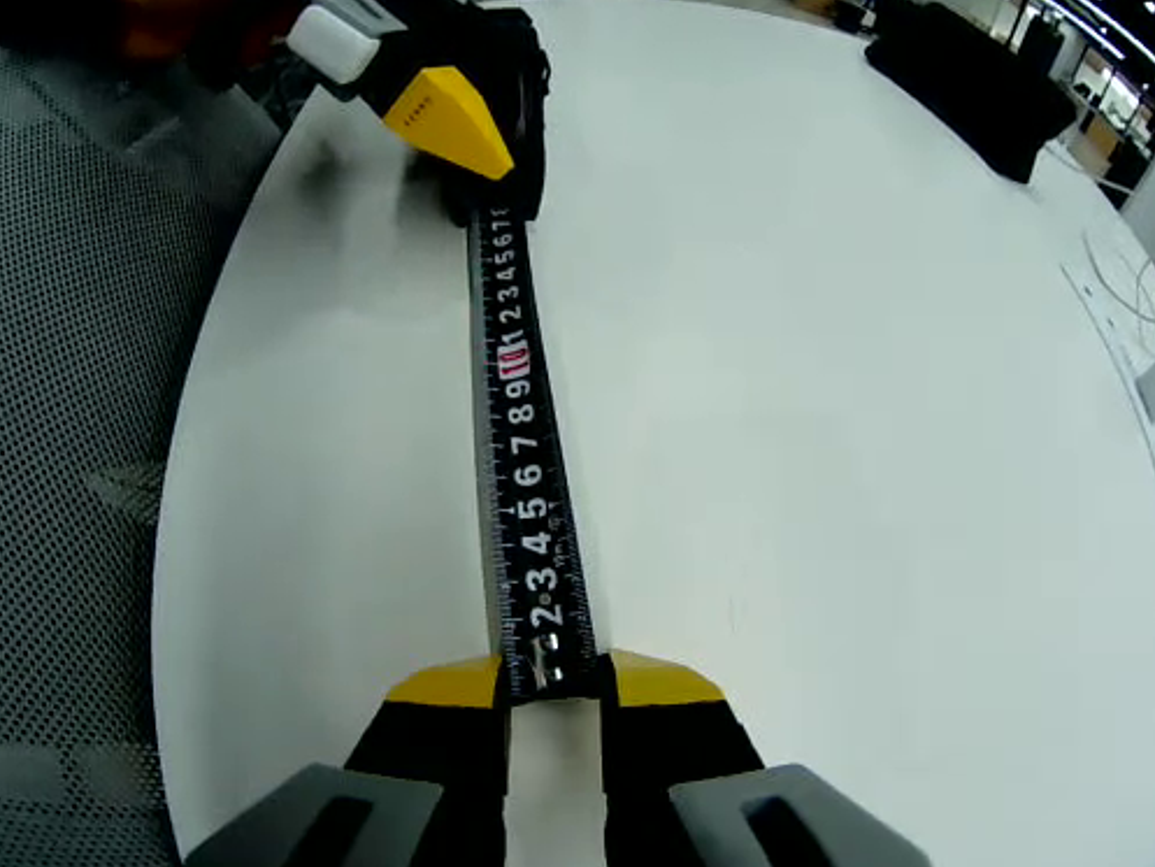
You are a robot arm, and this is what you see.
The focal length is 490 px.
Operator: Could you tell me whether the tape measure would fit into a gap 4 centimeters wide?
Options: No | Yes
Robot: Yes
